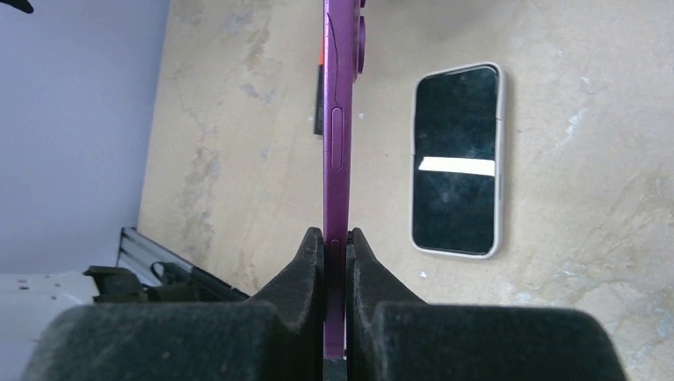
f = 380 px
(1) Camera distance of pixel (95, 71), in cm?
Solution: 64.7
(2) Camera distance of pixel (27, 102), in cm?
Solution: 58.7
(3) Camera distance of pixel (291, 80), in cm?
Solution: 45.5
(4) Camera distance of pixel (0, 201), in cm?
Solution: 58.3
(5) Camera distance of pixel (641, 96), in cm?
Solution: 23.8
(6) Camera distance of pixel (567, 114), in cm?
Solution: 26.4
